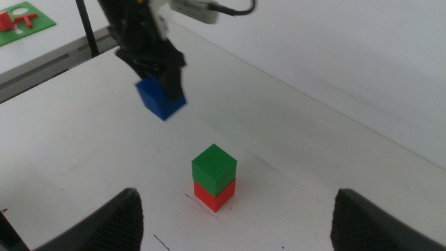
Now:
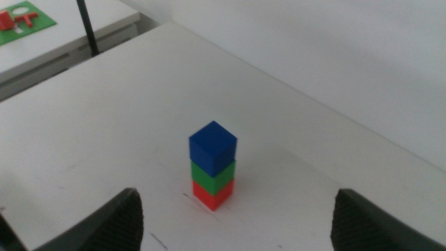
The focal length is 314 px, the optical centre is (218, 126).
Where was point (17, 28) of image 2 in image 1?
[16, 29]
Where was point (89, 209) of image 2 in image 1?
[90, 210]
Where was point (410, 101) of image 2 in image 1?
[410, 102]
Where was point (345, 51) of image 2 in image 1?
[346, 52]
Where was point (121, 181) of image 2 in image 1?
[122, 182]
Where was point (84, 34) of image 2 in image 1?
[84, 35]
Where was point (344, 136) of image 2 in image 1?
[345, 136]
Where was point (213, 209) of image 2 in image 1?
[215, 210]
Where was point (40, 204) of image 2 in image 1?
[41, 205]
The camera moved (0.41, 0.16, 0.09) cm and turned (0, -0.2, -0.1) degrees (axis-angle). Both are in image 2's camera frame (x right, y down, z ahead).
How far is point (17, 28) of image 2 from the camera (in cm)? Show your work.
Match in image 1: (16, 29)
Lens distortion: small
With the camera's turn undone = (16, 29) rotated by (0, 0.2, 0.1) degrees = (18, 29)
Shift in x = 18 - 17 = 1 px, too small to triangulate
Depth by eye ≈ 85.5 cm
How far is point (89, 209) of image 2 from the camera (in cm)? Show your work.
Match in image 1: (90, 210)
Lens distortion: small
With the camera's turn undone = (90, 210) rotated by (0, 0.2, 0.1) degrees = (91, 210)
Shift in x = 91 - 89 = 2 px, too small to triangulate
Depth by eye ≈ 52.8 cm
